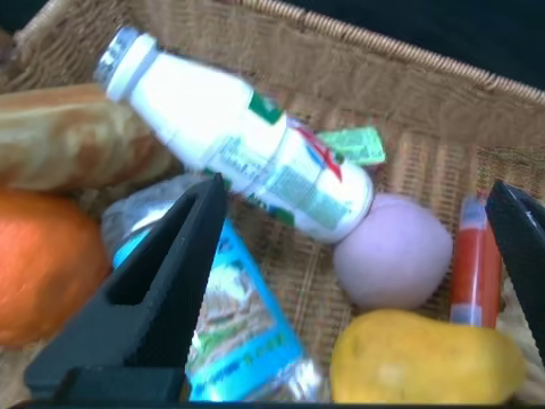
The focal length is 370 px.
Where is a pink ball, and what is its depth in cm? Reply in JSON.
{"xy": [394, 250], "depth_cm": 18.9}
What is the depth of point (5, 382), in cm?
18.1
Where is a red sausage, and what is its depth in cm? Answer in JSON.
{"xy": [475, 267], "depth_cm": 22.6}
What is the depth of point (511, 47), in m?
0.363
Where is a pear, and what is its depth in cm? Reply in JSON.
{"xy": [424, 358], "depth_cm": 15.7}
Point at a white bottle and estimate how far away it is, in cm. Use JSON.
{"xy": [241, 143], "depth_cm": 15.5}
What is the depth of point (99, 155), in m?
0.165
